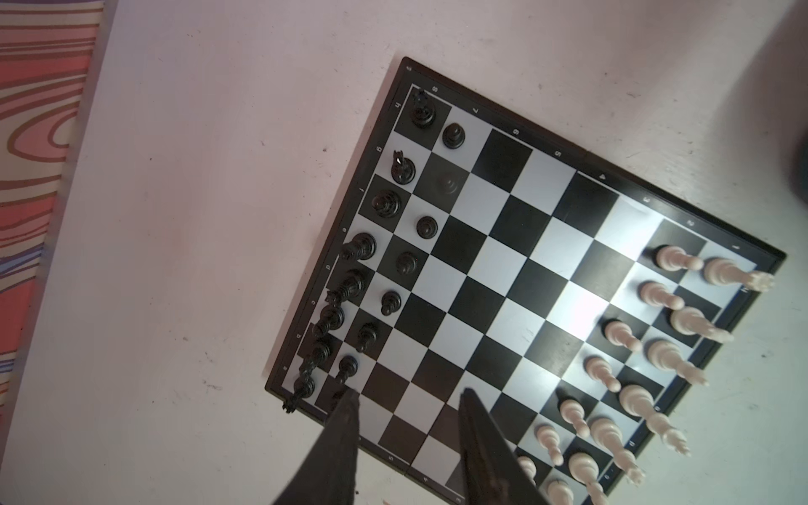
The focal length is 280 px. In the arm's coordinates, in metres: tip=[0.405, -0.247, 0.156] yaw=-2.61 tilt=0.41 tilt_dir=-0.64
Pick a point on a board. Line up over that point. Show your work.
Board: pixel (534, 267)
Going straight down, the gripper lands at: (430, 302)
Gap right in the image ≈ 0.075 m
Gap up in the image ≈ 0.028 m
Image right, in the arm's axes = (cos(yaw), sin(yaw)) = (cos(-2.61), sin(-2.61)) = (-0.862, -0.507)
Image up, in the arm's axes = (-sin(yaw), cos(yaw)) = (0.507, -0.862)
Move = gap right · image right + gap up · image up = 0.075 · (-0.862, -0.507) + 0.028 · (0.507, -0.862) = (-0.050, -0.062) m
Goal = tip + move = (0.405, -0.247) + (-0.050, -0.062) = (0.355, -0.309) m
Distance to move = √((-0.050)² + (-0.062)²) = 0.080 m
Lined up to begin with (within 0.02 m)? 0.080 ≥ 0.02, so no
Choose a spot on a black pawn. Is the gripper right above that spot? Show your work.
Black pawn: pixel (453, 132)
Going straight down, the gripper lands at: (430, 302)
Gap right in the image ≈ 0.015 m
Gap up in the image ≈ 0.116 m
Image right, in the arm's axes = (cos(yaw), sin(yaw)) = (cos(-2.61), sin(-2.61)) = (-0.862, -0.507)
Image up, in the arm's axes = (-sin(yaw), cos(yaw)) = (0.507, -0.862)
Move = gap right · image right + gap up · image up = 0.015 · (-0.862, -0.507) + 0.116 · (0.507, -0.862) = (0.046, -0.108) m
Goal = tip + move = (0.405, -0.247) + (0.046, -0.108) = (0.451, -0.355) m
Distance to move = √(0.046² + (-0.108)²) = 0.117 m
Lined up (within 0.02 m)? 0.117 ≥ 0.02, so no
